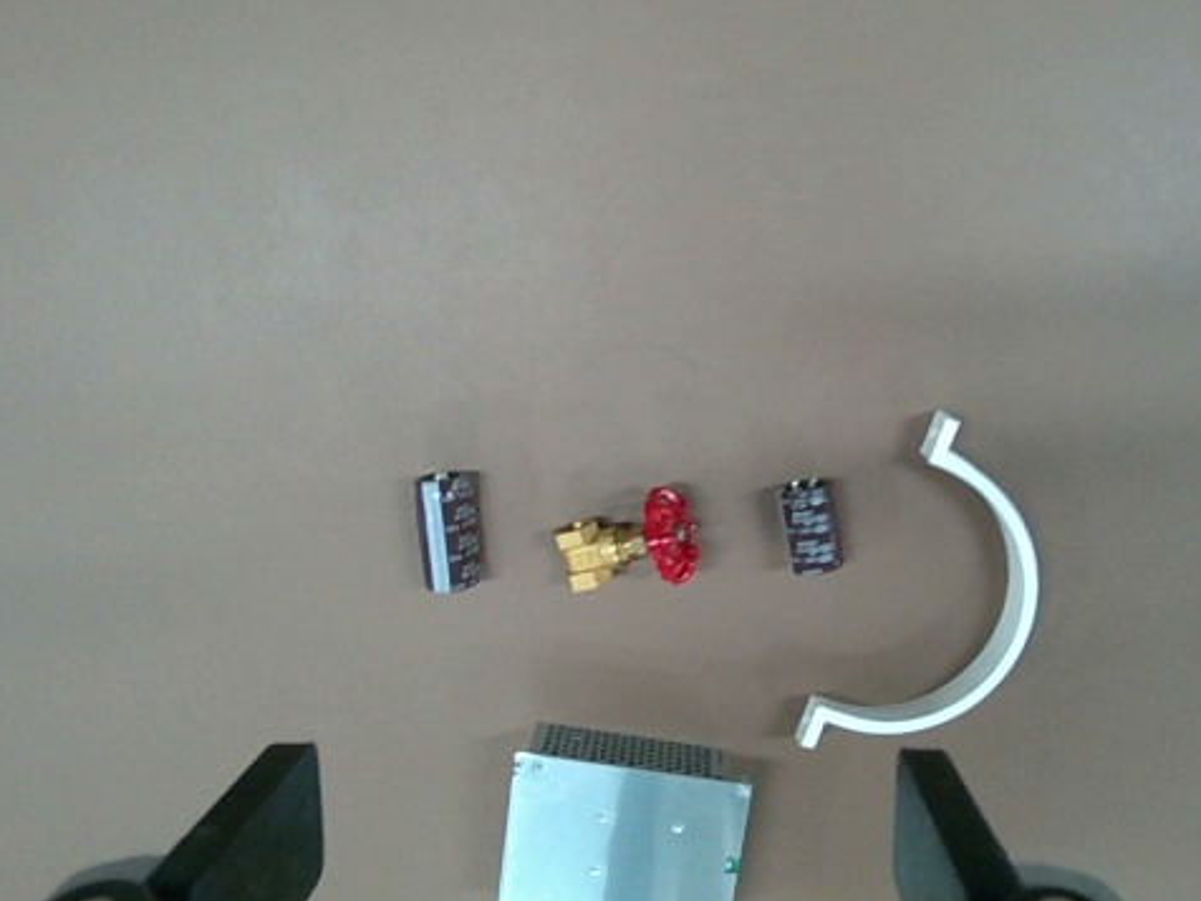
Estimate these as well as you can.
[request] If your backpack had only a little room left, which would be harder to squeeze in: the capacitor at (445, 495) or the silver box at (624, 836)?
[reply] the silver box
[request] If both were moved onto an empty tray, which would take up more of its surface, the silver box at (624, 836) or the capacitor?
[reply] the silver box
